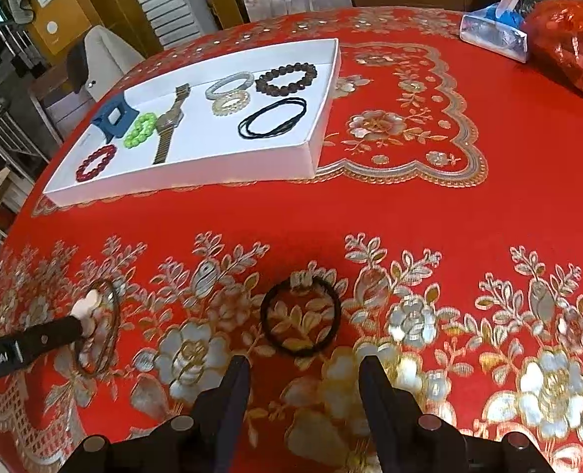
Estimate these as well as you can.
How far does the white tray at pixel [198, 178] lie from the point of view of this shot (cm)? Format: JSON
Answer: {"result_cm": 23.4}
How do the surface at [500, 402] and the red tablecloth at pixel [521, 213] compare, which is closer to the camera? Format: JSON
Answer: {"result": "surface at [500, 402]"}
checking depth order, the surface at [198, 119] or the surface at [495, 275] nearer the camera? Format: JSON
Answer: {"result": "surface at [495, 275]"}
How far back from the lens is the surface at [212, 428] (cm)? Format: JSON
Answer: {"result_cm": 7.1}
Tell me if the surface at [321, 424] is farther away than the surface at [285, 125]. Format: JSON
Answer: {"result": false}
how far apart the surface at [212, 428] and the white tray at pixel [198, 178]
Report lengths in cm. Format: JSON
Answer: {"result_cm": 19.8}
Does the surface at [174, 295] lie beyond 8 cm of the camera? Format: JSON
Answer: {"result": true}
